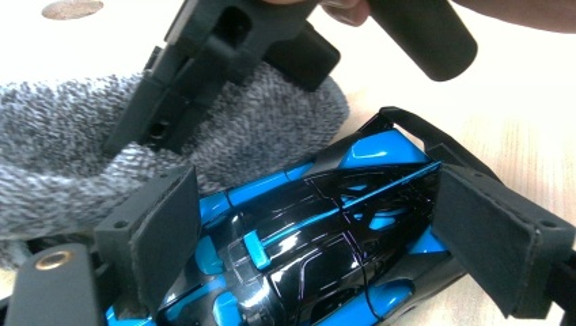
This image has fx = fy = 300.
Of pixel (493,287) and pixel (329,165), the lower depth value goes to pixel (493,287).
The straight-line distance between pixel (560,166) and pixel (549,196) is twenty-six millimetres.
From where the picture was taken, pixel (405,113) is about one hundred twenty-six millimetres away.
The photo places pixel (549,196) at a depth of one hundred forty-four millimetres.
